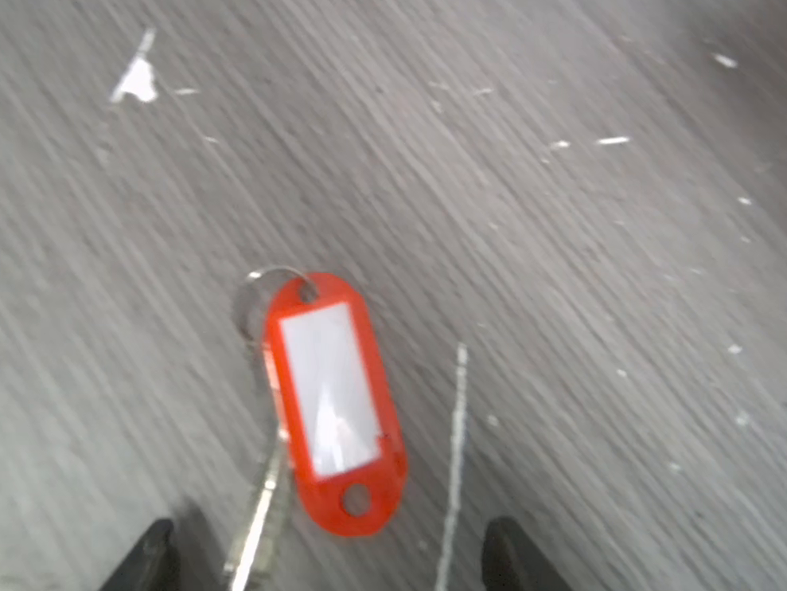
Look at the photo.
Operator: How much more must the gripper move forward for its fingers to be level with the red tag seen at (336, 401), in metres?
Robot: 0.021 metres
